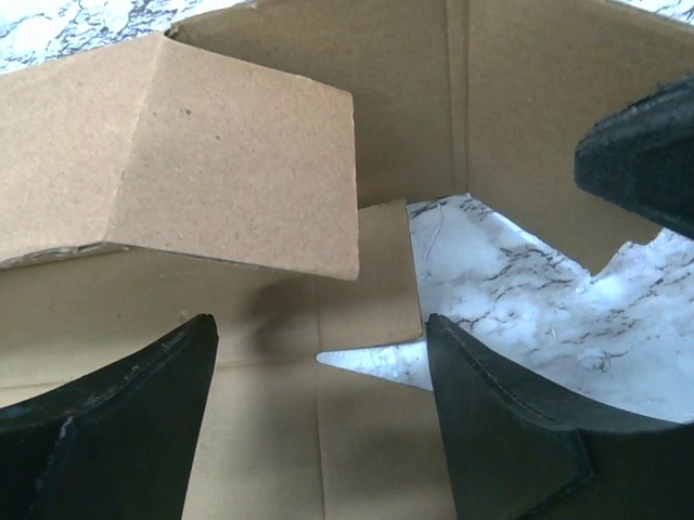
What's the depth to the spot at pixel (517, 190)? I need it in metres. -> 0.135 metres.
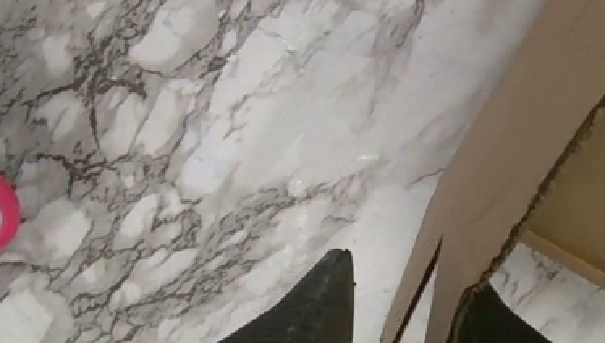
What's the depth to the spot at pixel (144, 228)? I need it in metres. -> 0.291 metres.
